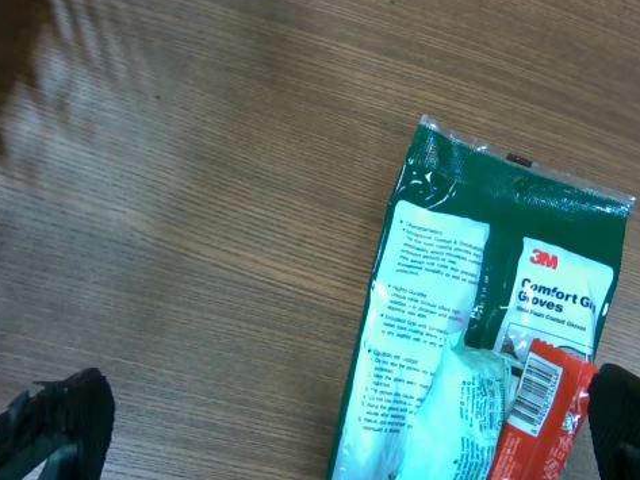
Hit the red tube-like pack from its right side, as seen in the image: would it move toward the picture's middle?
yes

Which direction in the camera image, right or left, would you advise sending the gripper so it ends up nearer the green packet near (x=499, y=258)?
right

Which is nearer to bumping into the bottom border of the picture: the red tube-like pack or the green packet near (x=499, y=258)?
the red tube-like pack

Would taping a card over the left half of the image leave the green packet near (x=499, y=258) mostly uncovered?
yes

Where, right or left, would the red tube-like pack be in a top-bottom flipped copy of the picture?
right

